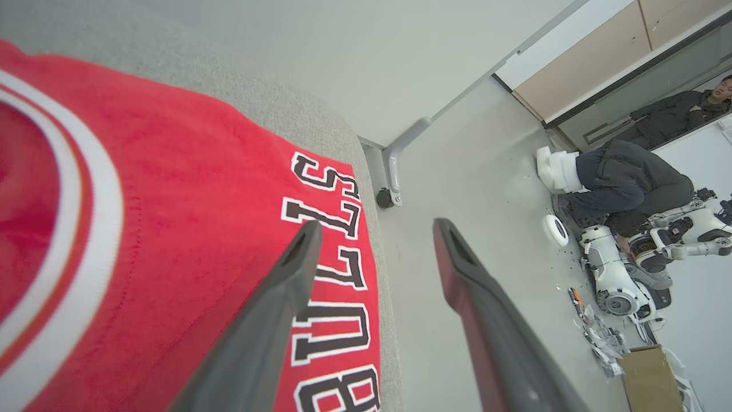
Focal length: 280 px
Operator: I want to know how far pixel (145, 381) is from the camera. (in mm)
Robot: About 98 millimeters
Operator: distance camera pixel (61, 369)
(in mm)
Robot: About 82 millimeters
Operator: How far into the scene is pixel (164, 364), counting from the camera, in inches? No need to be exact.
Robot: About 4 inches
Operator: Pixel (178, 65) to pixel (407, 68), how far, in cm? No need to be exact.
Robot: About 53 centimeters
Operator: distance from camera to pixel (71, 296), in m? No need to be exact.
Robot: About 0.09 meters
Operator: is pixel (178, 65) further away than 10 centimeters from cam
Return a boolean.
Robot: True
